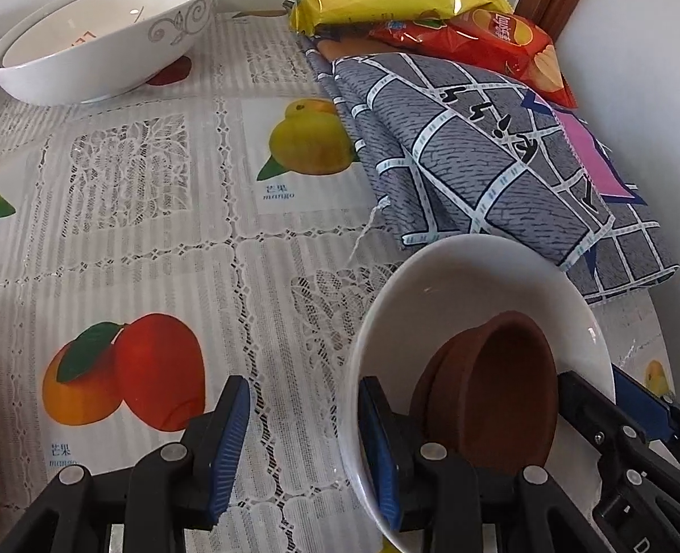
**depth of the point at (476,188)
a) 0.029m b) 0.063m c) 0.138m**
c)

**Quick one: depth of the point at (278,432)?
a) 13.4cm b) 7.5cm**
a)

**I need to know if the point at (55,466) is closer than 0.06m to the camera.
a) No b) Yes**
a)

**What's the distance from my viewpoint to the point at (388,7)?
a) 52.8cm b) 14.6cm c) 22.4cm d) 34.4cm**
c)

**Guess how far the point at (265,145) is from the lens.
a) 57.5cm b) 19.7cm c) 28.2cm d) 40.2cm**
b)

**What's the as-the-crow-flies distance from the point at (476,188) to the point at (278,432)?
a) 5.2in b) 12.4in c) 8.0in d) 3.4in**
a)

